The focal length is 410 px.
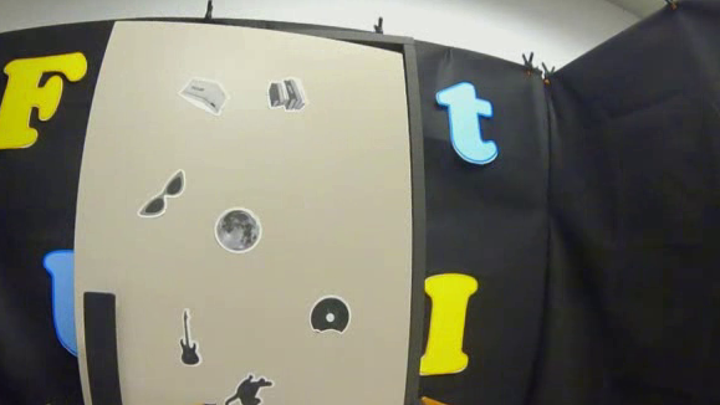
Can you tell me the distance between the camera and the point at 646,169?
31.53 inches

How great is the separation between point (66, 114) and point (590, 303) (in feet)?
4.44

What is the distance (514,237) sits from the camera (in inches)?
42.67

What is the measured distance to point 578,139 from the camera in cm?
106.0

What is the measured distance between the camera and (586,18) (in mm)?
1536

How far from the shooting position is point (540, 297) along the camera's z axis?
1093 millimetres

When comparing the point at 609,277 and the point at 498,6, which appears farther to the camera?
the point at 498,6

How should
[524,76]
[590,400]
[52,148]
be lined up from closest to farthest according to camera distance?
[52,148] < [590,400] < [524,76]

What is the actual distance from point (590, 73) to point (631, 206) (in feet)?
1.54

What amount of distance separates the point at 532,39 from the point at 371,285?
4.682ft

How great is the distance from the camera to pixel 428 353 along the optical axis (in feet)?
3.05

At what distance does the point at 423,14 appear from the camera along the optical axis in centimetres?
115.4

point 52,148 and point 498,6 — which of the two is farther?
point 498,6

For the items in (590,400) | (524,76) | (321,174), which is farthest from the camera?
(524,76)

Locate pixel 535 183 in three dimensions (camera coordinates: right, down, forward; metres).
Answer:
(0.539, -0.073, 1.141)

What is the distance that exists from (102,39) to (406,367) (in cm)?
92.3

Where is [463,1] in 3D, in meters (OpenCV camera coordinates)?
(0.397, -0.826, 1.255)

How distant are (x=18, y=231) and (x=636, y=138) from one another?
1394 mm

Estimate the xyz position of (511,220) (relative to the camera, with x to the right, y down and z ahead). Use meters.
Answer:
(0.438, 0.053, 1.091)

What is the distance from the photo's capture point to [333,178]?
39.8cm

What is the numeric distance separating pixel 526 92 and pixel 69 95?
1.29 metres

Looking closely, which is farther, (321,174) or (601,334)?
(601,334)

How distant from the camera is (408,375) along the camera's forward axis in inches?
15.58
